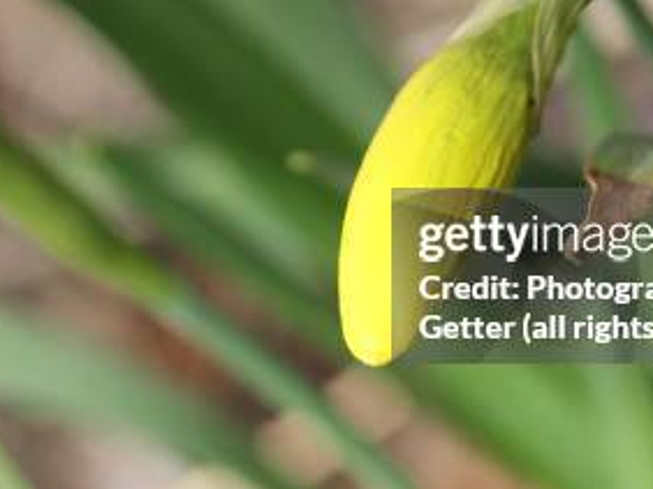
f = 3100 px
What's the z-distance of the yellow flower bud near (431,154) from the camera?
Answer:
About 27.3 cm from the camera.
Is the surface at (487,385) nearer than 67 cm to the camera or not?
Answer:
yes
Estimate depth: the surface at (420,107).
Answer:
It's roughly 27.5 cm from the lens.
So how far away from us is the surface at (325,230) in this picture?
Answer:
About 41.0 cm from the camera.
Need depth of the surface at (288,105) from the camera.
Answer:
About 41.0 cm from the camera.
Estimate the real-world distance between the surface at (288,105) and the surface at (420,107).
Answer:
Close to 13.6 cm.
